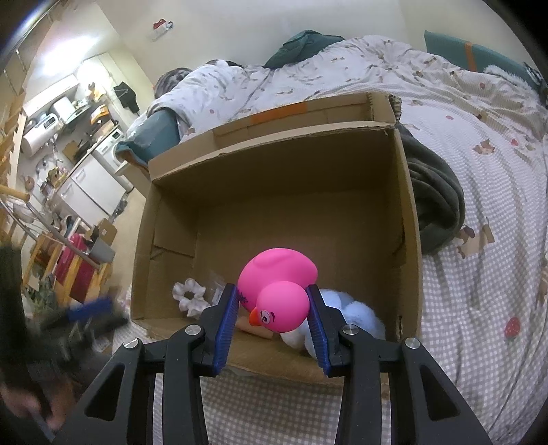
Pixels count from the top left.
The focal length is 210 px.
### Need the farther of the dark green blanket near [435, 202] and the pink rubber duck near [277, 291] from the camera.
(a) the pink rubber duck (b) the dark green blanket
b

### If I'm looking through this camera, how far away is the white scrunchie near [188, 296]?
(a) 263 millimetres (b) 490 millimetres
a

### Compute the depth difference, the point at [300, 178] minus the pale blue plush near [353, 317].
(a) 50 millimetres (b) 146 millimetres (c) 85 millimetres
c

### Under 72 millimetres from the camera, the open cardboard box near [408, 212]?
(a) No (b) Yes
a

### Need depth of the point at [114, 181] from the camera.
(a) 1219 millimetres (b) 2139 millimetres (c) 3752 millimetres (d) 695 millimetres
b

### Distance from camera to the point at [325, 366]: does it exceed 33 millimetres?
(a) No (b) Yes
b

### So how far away from us is the point at [423, 314] in this picture?
(a) 167 millimetres (b) 72 millimetres (c) 109 millimetres
a

